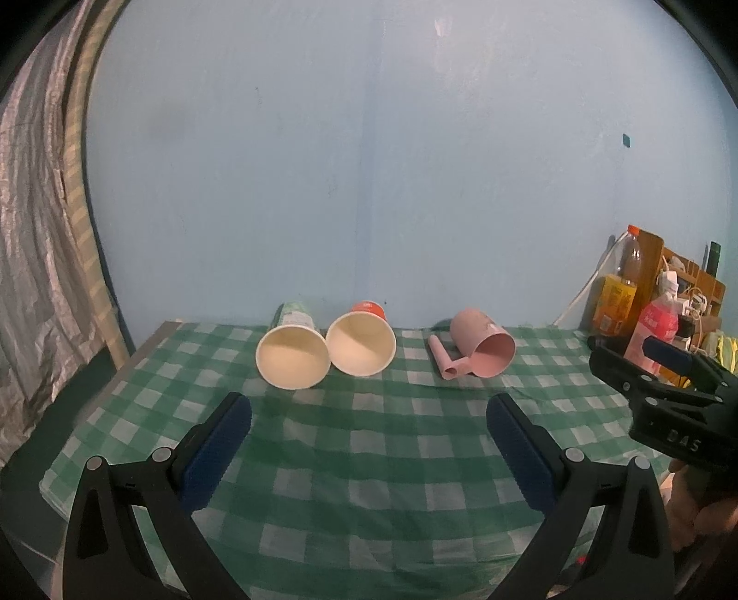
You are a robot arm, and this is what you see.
- I'm trying to tell which is farther from the camera, the green checked tablecloth at 378,462 or the red paper cup at 362,342.
- The red paper cup.
- Estimate how far from the lens the green paper cup at 293,356 is. Answer in centimeters.
- 35.4 centimetres.
- I'd like the distance from the camera to the blue wall at 369,162. Answer in centimeters.
- 37.5 centimetres.
- Point 209,175 vs point 346,531: is the first one farther from the camera? Reply YES or NO.
- YES.
- Could you work out the distance between the red paper cup at 362,342 and the green checked tablecloth at 378,462? Answer in centimeters.
- 18.4 centimetres.
